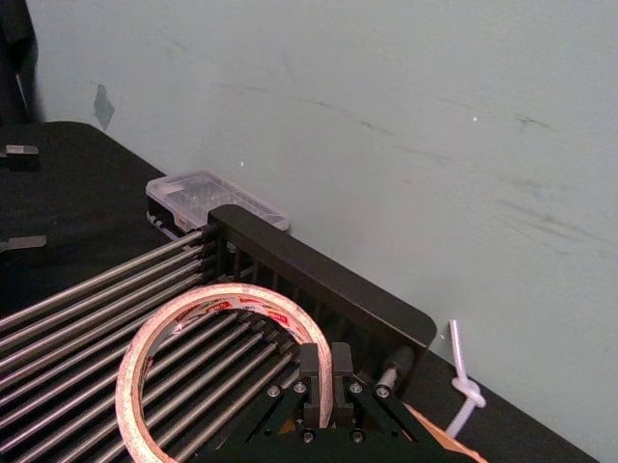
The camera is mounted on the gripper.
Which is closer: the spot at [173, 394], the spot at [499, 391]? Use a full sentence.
Looking at the spot at [173, 394] and the spot at [499, 391], what sits nearer the lens is the spot at [173, 394].
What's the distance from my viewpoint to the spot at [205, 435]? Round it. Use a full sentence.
From the viewpoint of this photo, the spot at [205, 435] is 25 centimeters away.
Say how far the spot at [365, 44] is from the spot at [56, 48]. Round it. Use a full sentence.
The segment joining the spot at [365, 44] and the spot at [56, 48] has a length of 66 centimeters.
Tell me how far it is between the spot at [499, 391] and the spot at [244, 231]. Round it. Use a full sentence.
Between the spot at [499, 391] and the spot at [244, 231], the distance is 27 centimeters.
